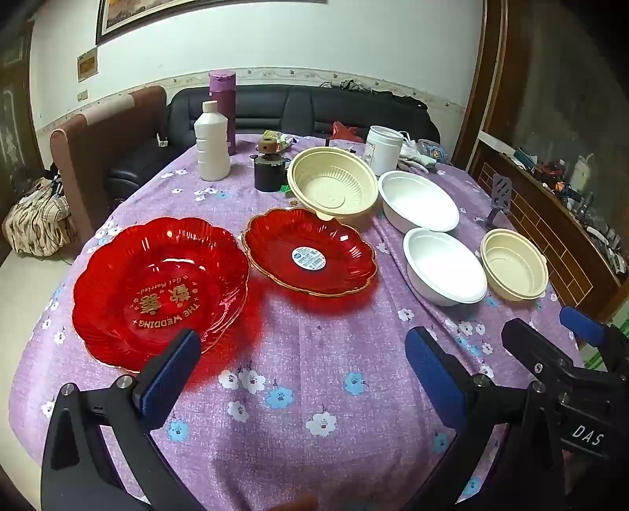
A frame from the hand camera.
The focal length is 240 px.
closest to cam between pixel <186, 445> and the round sticker at pixel <310, 256>?
(A) the round sticker at pixel <310, 256> (B) pixel <186, 445>
(B)
Where along the depth axis is the purple flask at pixel <223, 106>, counting from the camera?
(A) 45.2 centimeters (B) 73.8 centimeters (C) 27.7 centimeters
(A)
Which of these two is further from the camera: the white bottle at pixel <212, 140>, pixel <470, 309>?
(A) pixel <470, 309> (B) the white bottle at pixel <212, 140>
(B)
Find the depth of the chair at pixel <105, 157>.
(A) 48.5 centimeters (B) 91.7 centimeters (C) 25.7 centimeters
(B)
Ranking the small dark pot at pixel <271, 172> and pixel <406, 252> by distance from the camera, which comes out farther?
(A) pixel <406, 252> (B) the small dark pot at pixel <271, 172>
(B)
Say the depth of pixel <282, 200>.
(A) 58.3 centimeters (B) 40.2 centimeters
(B)
What's the camera's distance to pixel <236, 271>?
(A) 35.9 centimeters (B) 23.2 centimeters (C) 86.1 centimeters (D) 55.6 centimeters
(B)
